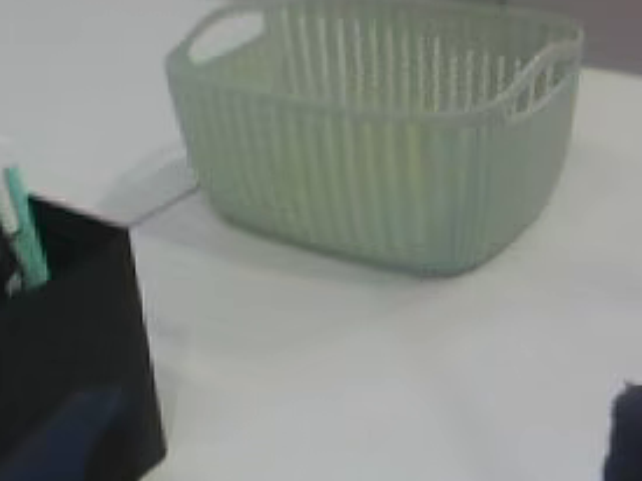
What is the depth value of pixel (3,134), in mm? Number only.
792
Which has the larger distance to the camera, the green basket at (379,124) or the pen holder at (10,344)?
green basket
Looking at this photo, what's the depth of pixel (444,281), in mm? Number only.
573
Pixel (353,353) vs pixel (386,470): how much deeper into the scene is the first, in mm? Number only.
72
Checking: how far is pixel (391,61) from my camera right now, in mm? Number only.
699
